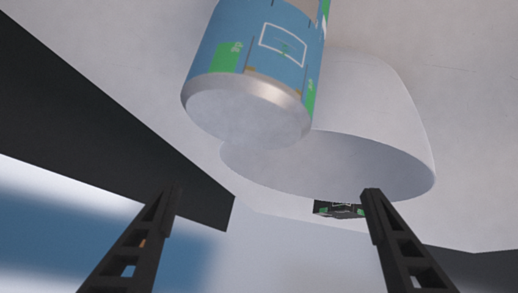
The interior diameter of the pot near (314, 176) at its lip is 0.20 m.
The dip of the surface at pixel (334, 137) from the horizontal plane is 70 deg.
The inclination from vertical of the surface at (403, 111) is 11 deg.
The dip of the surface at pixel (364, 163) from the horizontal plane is 76 deg.
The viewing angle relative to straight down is 68 deg.
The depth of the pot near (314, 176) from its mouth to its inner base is 0.09 m.
